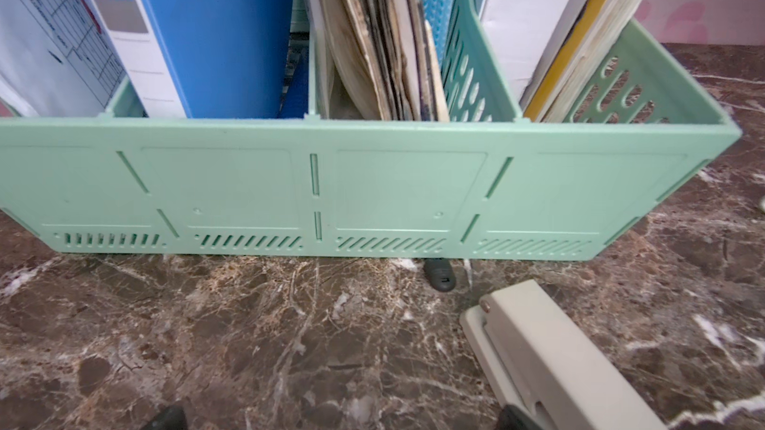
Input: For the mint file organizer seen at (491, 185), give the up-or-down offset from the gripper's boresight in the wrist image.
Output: up by 4.4cm
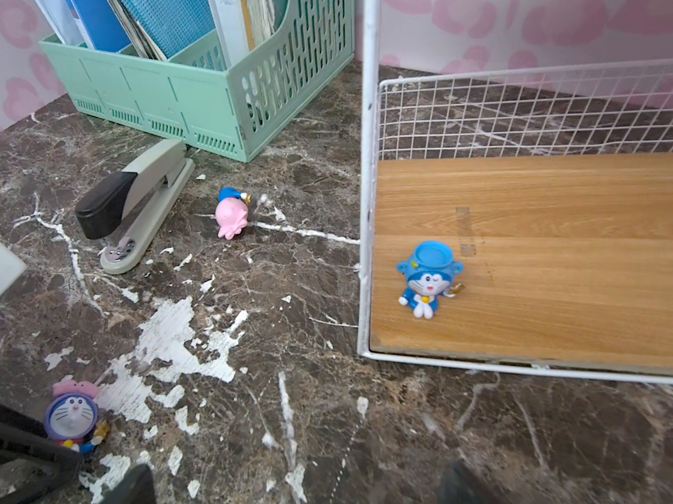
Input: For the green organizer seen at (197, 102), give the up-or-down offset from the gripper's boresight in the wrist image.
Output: up by 7.4cm
